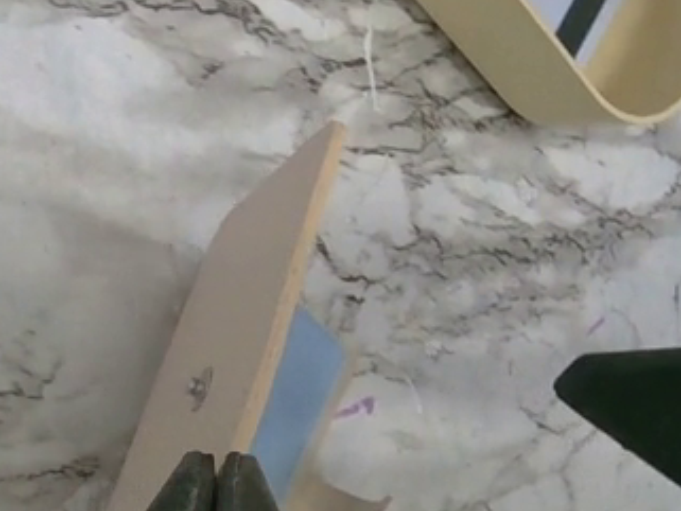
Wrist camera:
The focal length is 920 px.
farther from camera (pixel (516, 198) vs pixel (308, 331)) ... Pixel (516, 198)
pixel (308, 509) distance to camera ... 29 cm
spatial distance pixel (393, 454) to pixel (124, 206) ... 13 cm
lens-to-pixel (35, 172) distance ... 24 cm
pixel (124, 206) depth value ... 25 cm
